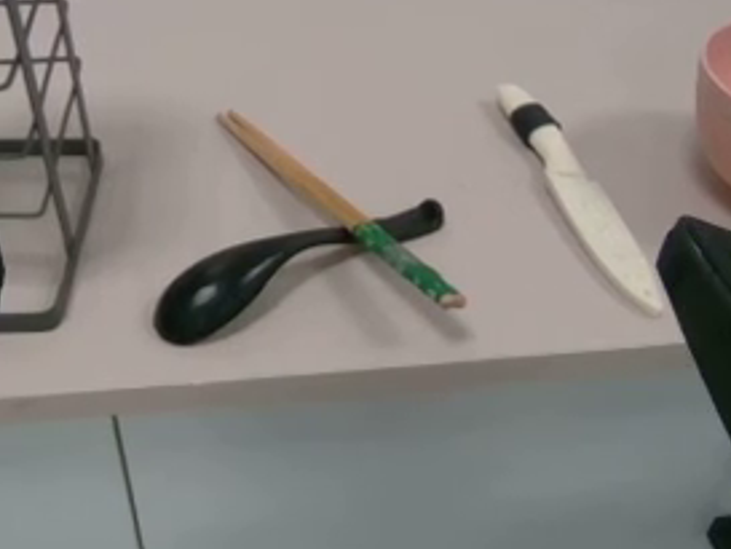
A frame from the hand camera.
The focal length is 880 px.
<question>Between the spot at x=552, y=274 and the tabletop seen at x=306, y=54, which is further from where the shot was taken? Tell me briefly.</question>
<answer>The tabletop seen at x=306, y=54, I'd say.</answer>
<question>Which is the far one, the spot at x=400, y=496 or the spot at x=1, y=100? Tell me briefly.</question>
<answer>The spot at x=1, y=100 is farther.</answer>
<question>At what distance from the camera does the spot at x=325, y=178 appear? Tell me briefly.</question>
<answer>Depth: 19.9 inches.</answer>
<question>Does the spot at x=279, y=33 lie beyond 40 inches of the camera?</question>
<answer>No.</answer>
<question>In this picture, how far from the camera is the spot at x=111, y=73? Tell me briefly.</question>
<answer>The camera is 23.3 inches from the spot at x=111, y=73.</answer>
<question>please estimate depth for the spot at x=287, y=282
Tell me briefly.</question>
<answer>The depth is 16.9 inches.</answer>
